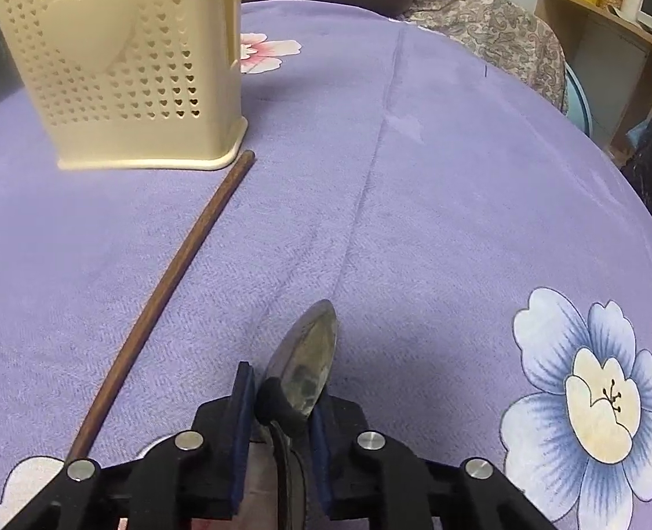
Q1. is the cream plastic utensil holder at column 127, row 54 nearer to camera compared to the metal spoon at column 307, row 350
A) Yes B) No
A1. B

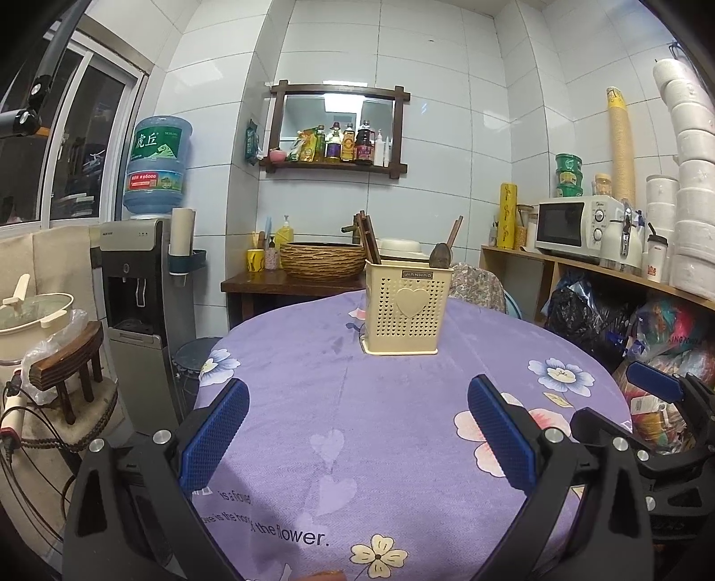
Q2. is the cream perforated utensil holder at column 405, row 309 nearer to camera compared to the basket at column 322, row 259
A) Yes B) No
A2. A

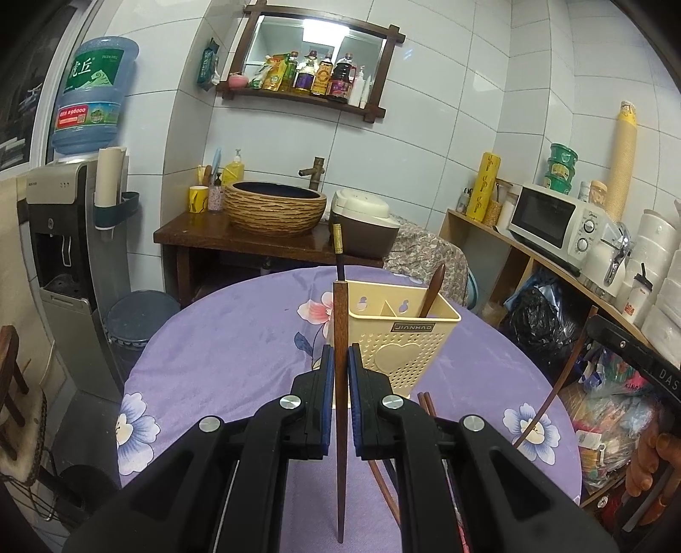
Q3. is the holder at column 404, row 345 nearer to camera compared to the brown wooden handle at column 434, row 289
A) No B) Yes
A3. B

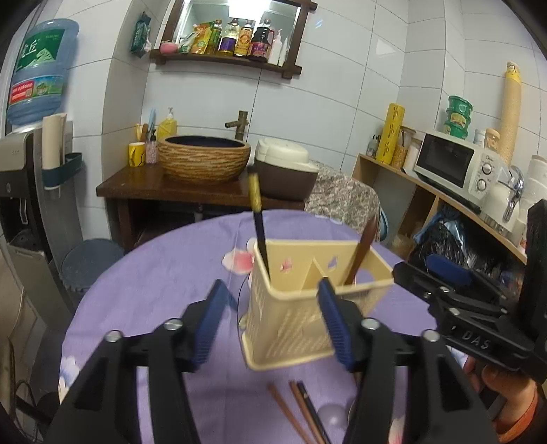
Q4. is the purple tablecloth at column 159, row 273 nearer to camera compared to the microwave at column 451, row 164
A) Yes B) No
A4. A

